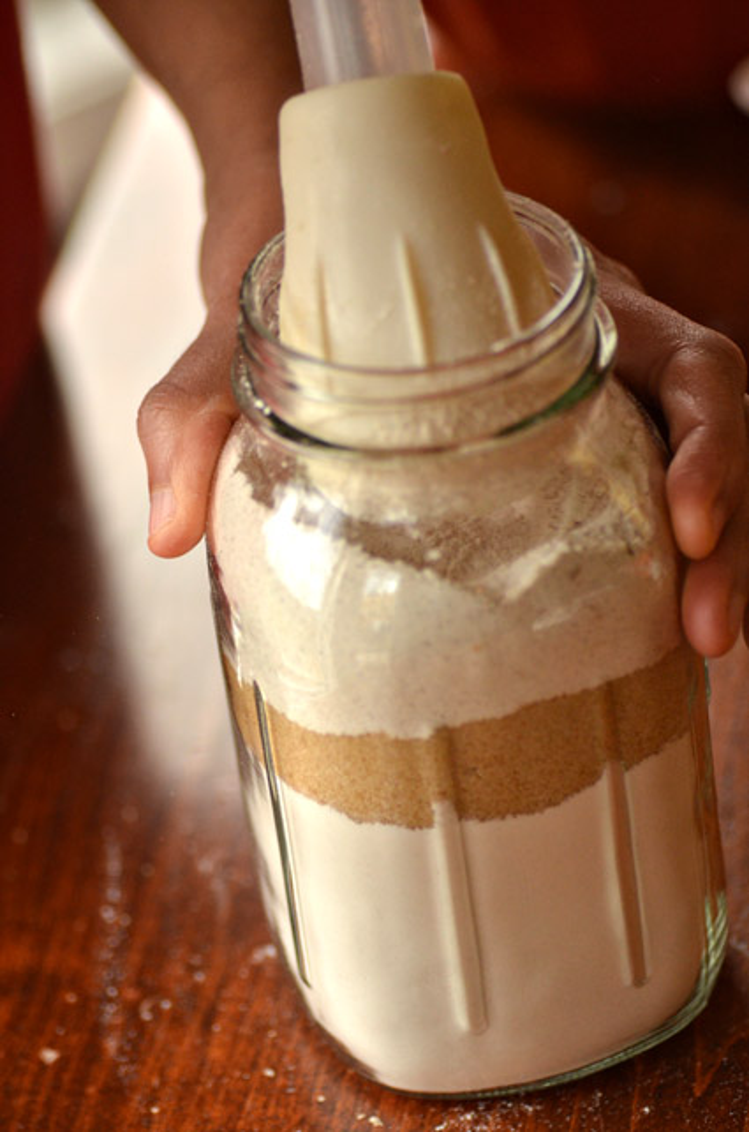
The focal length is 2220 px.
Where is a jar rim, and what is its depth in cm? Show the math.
Pixel: (437, 385)
Opposite edges: (237, 392), (614, 332)
Size in pixels = sqrt((614 - 237)^2 + (392 - 332)^2) = 382 px
True size: about 8.4 cm
Depth = focal length * true size / size in pixels = 2220 * 8.4 / 382 = 48.8 cm
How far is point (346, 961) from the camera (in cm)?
54.8
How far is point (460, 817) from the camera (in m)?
0.513
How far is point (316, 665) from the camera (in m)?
0.499
